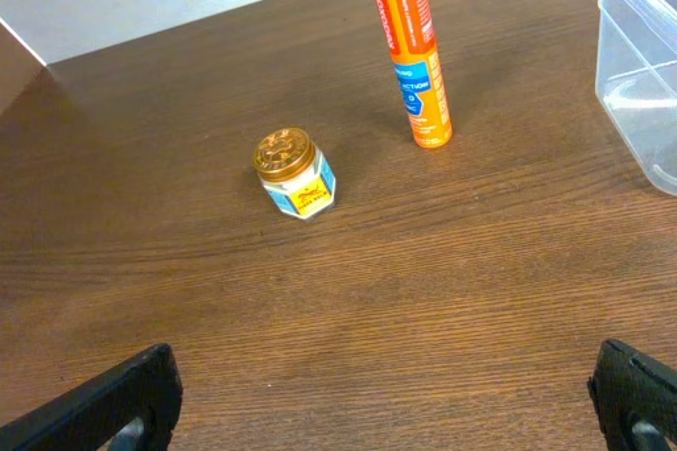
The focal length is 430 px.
Operator: The small jar at (x=290, y=162) — real length?
Robot: 6 centimetres.
Operator: Looking at this photo, what's the depth of the container at (x=405, y=3)?
Robot: 23 centimetres.
Operator: Let me know whether the small jar at (x=290, y=162) exceeds 3 centimetres in width.
Robot: Yes.
Operator: What is the depth value of the small jar at (x=290, y=162)?
Robot: 26 centimetres.
